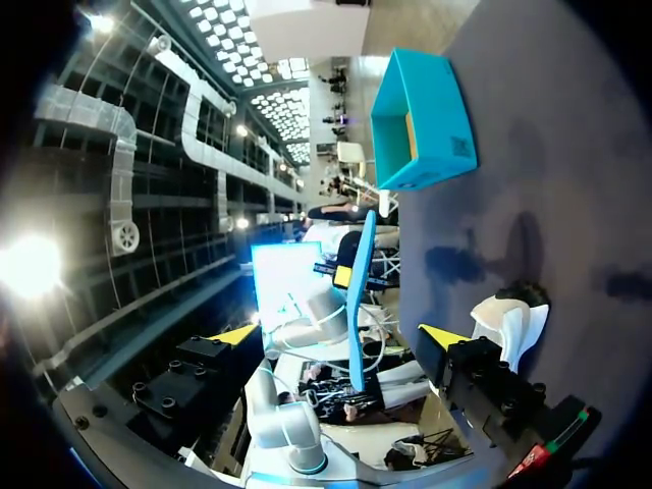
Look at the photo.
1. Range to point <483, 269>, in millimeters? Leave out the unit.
370
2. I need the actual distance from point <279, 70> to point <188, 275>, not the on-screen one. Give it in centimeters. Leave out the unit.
654.5
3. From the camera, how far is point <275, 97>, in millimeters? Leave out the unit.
5653
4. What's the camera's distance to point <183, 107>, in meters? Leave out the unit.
2.969
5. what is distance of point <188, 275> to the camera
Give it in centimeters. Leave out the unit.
428.0
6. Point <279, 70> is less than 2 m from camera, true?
No.
